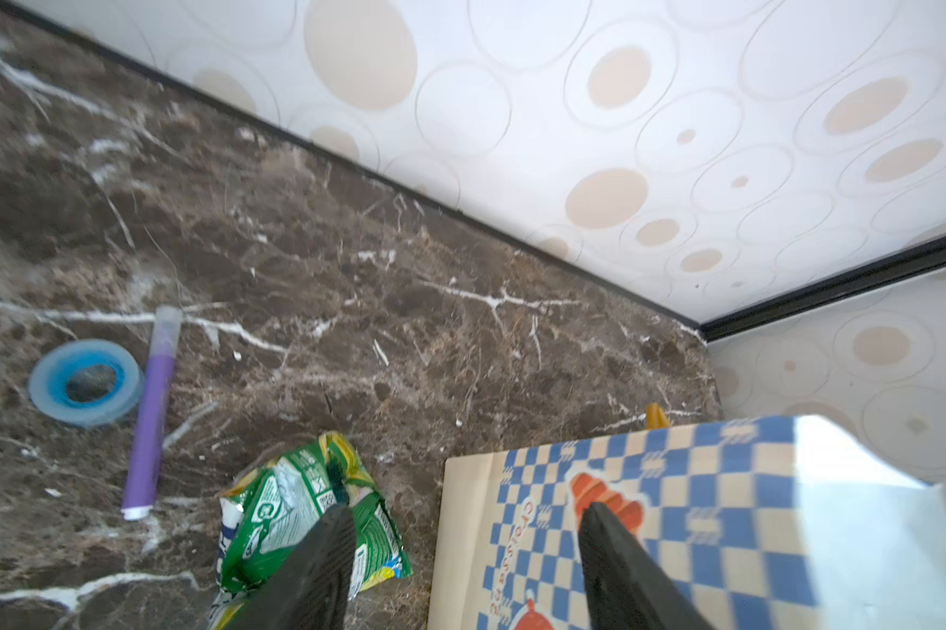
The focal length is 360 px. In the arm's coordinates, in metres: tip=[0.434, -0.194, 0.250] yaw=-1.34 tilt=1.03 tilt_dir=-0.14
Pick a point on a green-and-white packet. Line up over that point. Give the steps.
Green-and-white packet: pixel (300, 518)
Where the gripper would land: (302, 519)
Offset right in the picture: about -0.009 m
Offset up in the picture: about 0.001 m
Picture right, in the arm's axes = (cos(yaw), sin(yaw)) = (cos(-1.34), sin(-1.34)) = (0.229, -0.973)
Picture up, in the arm's axes = (-sin(yaw), cos(yaw)) = (0.973, 0.229)
Move = offset right * picture right + offset up * picture up = -0.009 * (0.229, -0.973) + 0.001 * (0.973, 0.229) = (-0.001, 0.009) m
New position = tip + move = (0.434, -0.194) + (-0.001, 0.009) = (0.433, -0.185) m
Distance to move = sqrt((-0.001)^2 + 0.009^2) = 0.009 m
Lined up already (within 0.02 m)? 0.009 < 0.02, so yes
